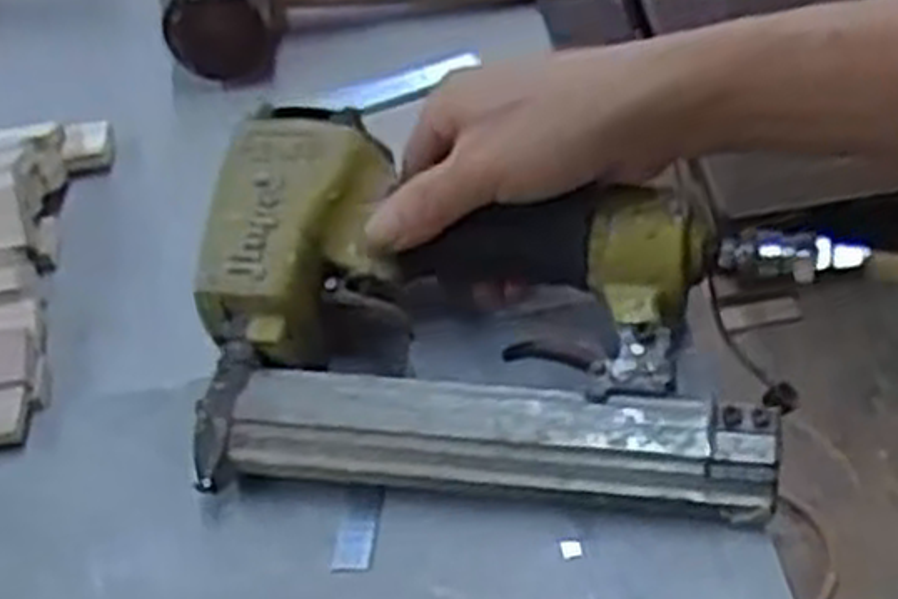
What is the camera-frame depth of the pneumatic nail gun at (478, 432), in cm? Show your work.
Edges: (205, 221), (869, 259)
True size across the line of sight ≈ 24.9 cm
Apparent size = √((869 − 205)² + (259 − 221)²) = 665 px
Focal length ≈ 1300 px
Distance = focal length × true size ÷ apparent size = 1300 × 24.9 ÷ 665 = 48.7 cm
